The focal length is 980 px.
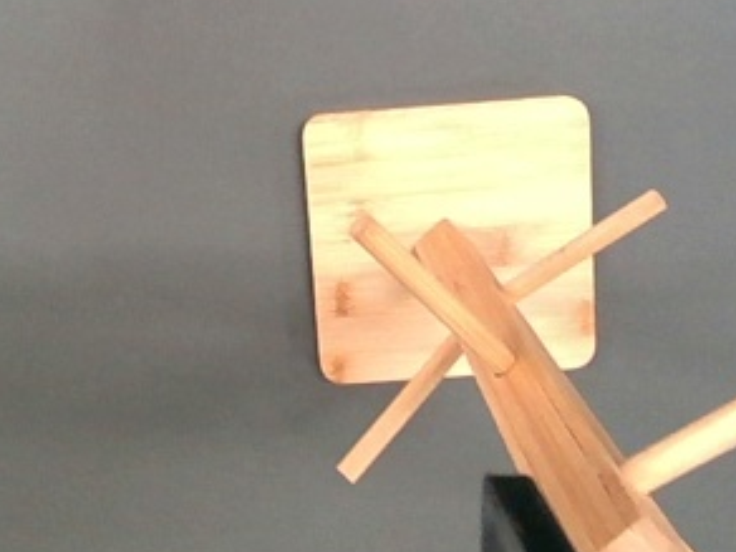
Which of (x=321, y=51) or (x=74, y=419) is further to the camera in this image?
(x=74, y=419)

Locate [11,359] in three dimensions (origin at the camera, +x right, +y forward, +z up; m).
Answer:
(-0.219, 0.586, -0.051)

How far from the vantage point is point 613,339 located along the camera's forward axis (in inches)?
24.13

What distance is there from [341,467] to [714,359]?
11.25 inches

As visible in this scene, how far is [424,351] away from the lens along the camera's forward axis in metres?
0.596

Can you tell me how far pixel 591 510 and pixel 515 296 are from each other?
186mm

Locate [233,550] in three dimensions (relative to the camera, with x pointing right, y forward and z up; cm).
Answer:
(-8.7, 63.2, -17.2)

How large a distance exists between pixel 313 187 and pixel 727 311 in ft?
0.845

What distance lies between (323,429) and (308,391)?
0.026 meters

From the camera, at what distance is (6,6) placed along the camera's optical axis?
0.528 m

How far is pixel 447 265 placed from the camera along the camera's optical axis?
0.504 meters

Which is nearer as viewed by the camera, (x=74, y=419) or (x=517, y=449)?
(x=517, y=449)

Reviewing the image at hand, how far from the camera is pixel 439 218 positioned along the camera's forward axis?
0.572m

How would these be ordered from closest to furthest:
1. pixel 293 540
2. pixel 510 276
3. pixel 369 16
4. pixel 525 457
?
1. pixel 525 457
2. pixel 369 16
3. pixel 510 276
4. pixel 293 540

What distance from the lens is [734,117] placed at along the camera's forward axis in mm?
582

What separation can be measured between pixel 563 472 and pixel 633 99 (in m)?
0.339

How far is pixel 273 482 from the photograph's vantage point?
24.46 inches

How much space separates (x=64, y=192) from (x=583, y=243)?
30.2 centimetres

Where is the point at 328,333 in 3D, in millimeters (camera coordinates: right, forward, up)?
(-25, 588, -33)

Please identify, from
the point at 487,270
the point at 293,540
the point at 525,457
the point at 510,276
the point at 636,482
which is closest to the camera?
the point at 636,482

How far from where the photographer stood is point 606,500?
0.268 metres

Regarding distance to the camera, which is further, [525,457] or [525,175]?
[525,175]

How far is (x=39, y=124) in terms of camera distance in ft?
1.800
